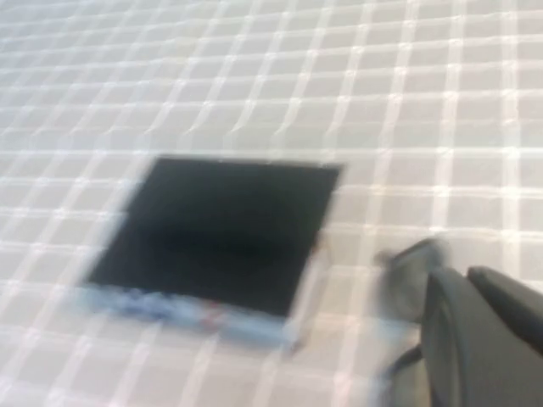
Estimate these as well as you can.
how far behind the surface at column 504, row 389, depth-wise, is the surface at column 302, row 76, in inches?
roughly 18.8 inches

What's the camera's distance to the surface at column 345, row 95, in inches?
roughly 19.8 inches

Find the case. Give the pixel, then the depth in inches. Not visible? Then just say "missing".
column 216, row 230, 14.8 inches

